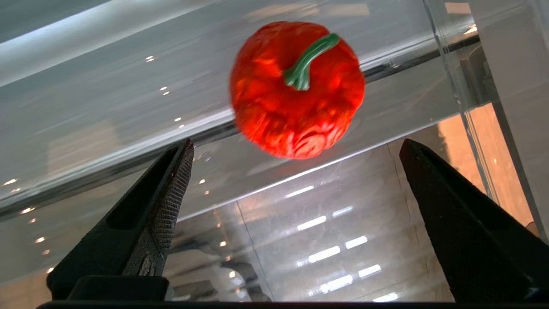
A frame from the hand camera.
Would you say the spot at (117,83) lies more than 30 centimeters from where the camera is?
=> no
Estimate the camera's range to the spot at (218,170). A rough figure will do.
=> Estimated at 26 centimeters.
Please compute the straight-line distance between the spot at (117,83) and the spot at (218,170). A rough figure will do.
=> That's roughly 11 centimeters.
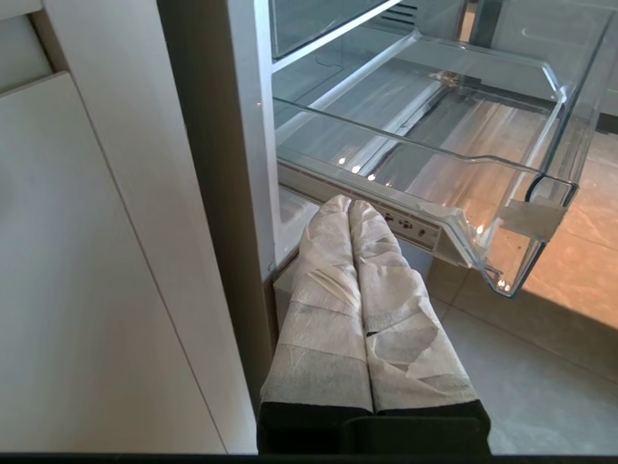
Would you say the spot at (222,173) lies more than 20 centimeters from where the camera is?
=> yes
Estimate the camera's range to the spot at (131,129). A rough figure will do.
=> Estimated at 27 centimeters.
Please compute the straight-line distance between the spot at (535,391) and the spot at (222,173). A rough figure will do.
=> That's roughly 121 centimeters.
